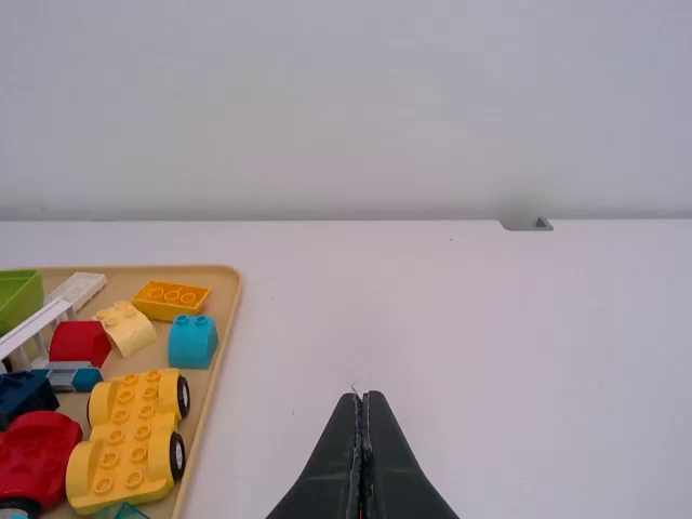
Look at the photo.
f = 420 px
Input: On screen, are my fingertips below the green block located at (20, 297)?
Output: Yes.
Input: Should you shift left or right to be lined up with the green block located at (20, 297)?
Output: Left.
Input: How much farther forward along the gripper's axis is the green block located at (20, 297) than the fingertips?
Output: 231 millimeters.
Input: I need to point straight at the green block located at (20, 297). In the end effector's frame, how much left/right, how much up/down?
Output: 281 millimeters to the left / 107 millimeters down.
